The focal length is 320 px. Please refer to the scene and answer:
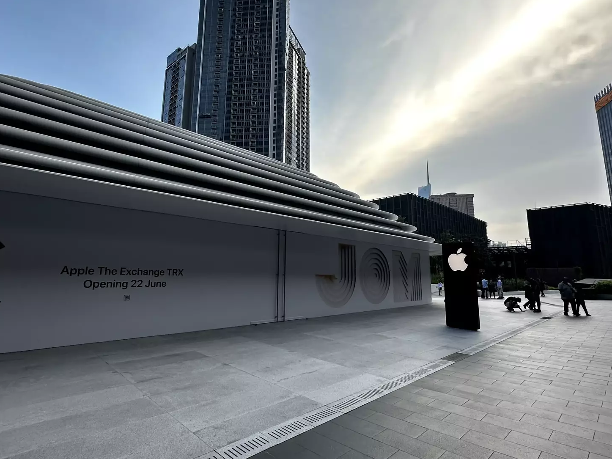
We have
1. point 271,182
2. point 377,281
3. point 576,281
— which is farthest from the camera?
point 576,281

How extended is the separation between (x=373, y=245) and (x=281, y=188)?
6.74 metres

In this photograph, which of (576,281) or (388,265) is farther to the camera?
(576,281)

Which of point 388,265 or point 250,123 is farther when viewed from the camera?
point 250,123

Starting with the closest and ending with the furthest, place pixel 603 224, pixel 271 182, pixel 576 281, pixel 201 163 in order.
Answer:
pixel 201 163
pixel 271 182
pixel 576 281
pixel 603 224

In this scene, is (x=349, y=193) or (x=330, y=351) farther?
(x=349, y=193)

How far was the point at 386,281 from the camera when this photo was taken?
1848cm

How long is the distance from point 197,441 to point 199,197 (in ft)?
21.3

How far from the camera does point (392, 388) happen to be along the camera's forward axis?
230 inches

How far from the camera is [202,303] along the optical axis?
1092 cm

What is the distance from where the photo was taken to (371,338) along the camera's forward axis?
10.1 metres

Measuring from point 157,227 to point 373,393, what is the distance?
7.85m

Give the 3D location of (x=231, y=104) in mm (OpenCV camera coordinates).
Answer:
(-18105, -30796, 77897)

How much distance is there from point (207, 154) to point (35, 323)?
7.46 m

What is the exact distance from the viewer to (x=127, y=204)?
8.58 m

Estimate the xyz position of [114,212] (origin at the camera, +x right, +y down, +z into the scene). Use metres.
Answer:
(-5.59, -0.51, 9.27)

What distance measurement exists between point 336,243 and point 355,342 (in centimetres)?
663

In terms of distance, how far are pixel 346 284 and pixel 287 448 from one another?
1257 centimetres

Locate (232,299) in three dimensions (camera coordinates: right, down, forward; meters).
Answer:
(-2.67, 2.52, 11.73)

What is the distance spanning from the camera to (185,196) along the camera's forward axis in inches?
338

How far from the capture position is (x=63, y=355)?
7.46 meters

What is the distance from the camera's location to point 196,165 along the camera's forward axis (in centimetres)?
1072

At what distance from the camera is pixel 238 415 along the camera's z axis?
180 inches
